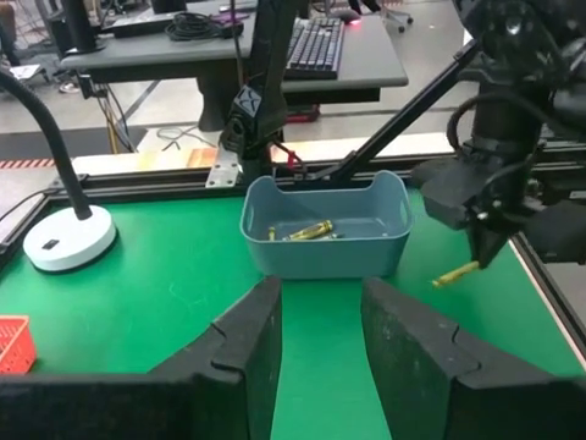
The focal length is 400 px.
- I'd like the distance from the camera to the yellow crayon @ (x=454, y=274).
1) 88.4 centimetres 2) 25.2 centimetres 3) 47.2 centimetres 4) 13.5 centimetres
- 3
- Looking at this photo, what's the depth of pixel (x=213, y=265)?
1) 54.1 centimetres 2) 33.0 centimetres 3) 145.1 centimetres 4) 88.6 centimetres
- 1
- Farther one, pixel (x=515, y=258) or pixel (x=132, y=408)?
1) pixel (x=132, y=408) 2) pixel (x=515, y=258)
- 2
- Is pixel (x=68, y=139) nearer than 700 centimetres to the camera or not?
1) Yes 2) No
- 1
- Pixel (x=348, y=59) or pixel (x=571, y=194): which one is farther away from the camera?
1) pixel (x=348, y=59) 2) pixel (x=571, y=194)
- 1
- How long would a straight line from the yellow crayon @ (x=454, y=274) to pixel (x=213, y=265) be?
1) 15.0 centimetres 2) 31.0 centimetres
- 2
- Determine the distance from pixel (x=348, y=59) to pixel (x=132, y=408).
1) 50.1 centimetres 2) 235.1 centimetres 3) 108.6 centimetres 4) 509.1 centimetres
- 3
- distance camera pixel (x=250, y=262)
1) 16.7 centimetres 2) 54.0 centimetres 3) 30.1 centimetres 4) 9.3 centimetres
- 2
